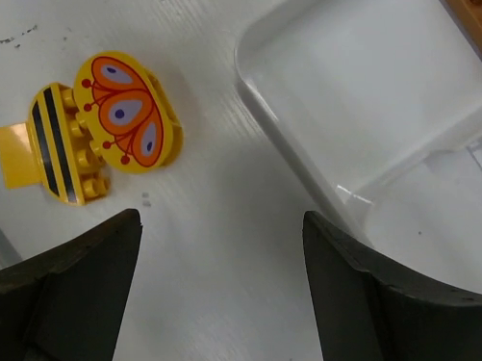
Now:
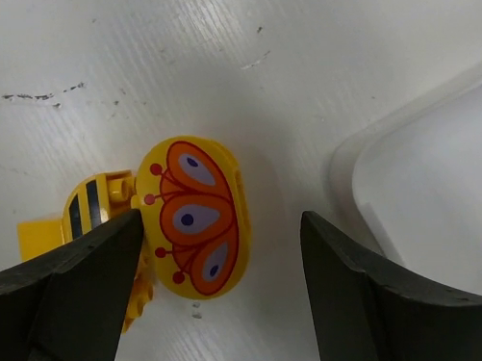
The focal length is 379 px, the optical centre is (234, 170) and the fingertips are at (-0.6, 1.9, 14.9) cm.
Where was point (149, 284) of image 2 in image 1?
[105, 176]
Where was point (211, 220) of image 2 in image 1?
[137, 109]
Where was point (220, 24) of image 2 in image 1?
out of view
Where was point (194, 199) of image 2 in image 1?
[120, 97]
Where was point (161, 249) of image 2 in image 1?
[106, 142]
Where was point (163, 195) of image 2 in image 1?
[96, 101]
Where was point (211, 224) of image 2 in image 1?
[138, 112]
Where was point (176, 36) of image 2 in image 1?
out of view
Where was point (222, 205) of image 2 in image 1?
[142, 95]
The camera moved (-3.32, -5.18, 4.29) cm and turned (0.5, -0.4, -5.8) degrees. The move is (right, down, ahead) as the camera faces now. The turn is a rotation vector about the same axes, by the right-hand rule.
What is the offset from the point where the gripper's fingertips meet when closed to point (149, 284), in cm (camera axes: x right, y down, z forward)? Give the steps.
Same point in image 1: (105, 176)
Lens distortion: small
Without the rotation = (105, 176) rotated by (-0.5, 0.4, 5.8) degrees = (108, 166)
Shift in y = 166 - 284 = -118 px
Pixels from centre = 166 - 170 = -4 px
Depth = (focal length * move down - pixels from centre * move ahead) / shift = (379 * (-5.18) - (-4) * 4.29) / (-118) = (-1963.22 - (-17.16)) / (-118) = -1946.06 / (-118) = 16.5 cm
Right of the camera = (x - centre x) * depth / focal length = (149 - 234) * 16.5 / 379 = -3.7 cm
Down from the camera = (y - centre y) * depth / focal length = (284 - 170) * 16.5 / 379 = 5.0 cm
Offset = (right, down, depth) - fingertips = (-3.7, 5.0, 16.5) - (-0.6, 1.9, 14.9) = (-3.1, 3.1, 1.6) cm
Would the fingertips close on that exact spot? no
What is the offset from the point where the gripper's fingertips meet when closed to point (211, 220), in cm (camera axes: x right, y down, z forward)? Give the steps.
Same point in image 1: (137, 109)
Lens distortion: small
Without the rotation = (137, 109) rotated by (-0.5, 0.4, 5.8) degrees = (146, 103)
Shift in y = 103 - 220 = -117 px
Pixels from centre = 103 - 170 = -67 px
Depth = (focal length * move down - pixels from centre * move ahead) / shift = (379 * (-5.18) - (-67) * 4.29) / (-117) = (-1963.22 - (-287.43)) / (-117) = -1675.79 / (-117) = 14.3 cm
Right of the camera = (x - centre x) * depth / focal length = (211 - 234) * 14.3 / 379 = -0.9 cm
Down from the camera = (y - centre y) * depth / focal length = (220 - 170) * 14.3 / 379 = 1.9 cm
Offset = (right, down, depth) - fingertips = (-0.9, 1.9, 14.3) - (-0.6, 1.9, 14.9) = (-0.3, 0.0, -0.6) cm
Would the fingertips close on that exact spot? yes
